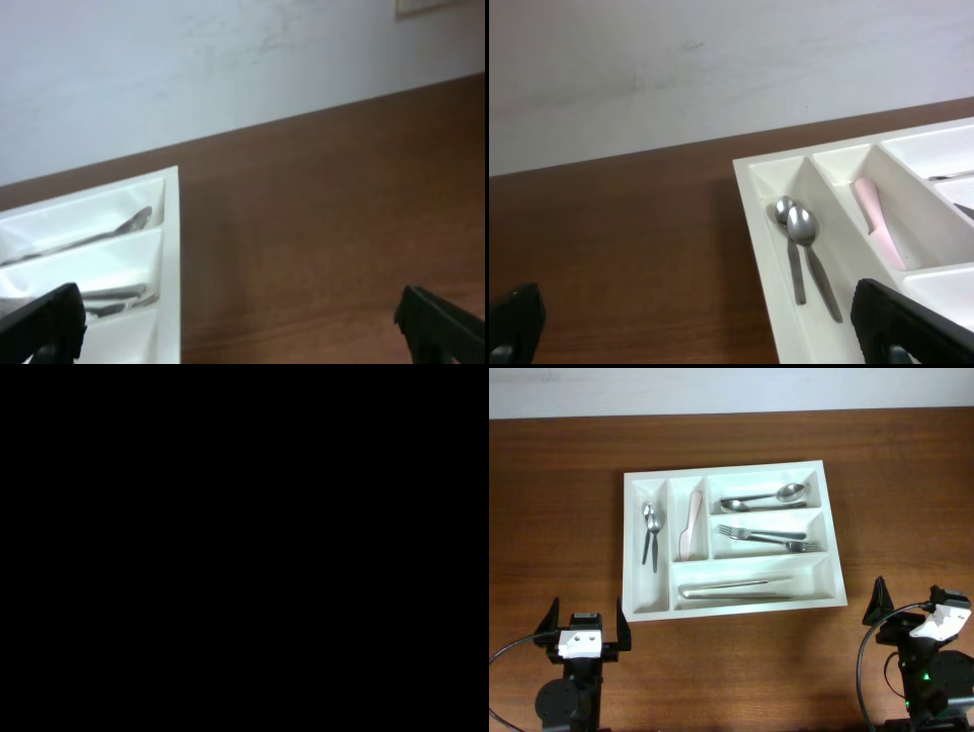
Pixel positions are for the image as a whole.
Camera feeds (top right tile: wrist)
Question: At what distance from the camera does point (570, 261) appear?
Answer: 37.4 cm

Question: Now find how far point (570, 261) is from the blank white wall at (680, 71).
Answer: 36.1 cm

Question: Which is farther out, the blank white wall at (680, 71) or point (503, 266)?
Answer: The blank white wall at (680, 71)

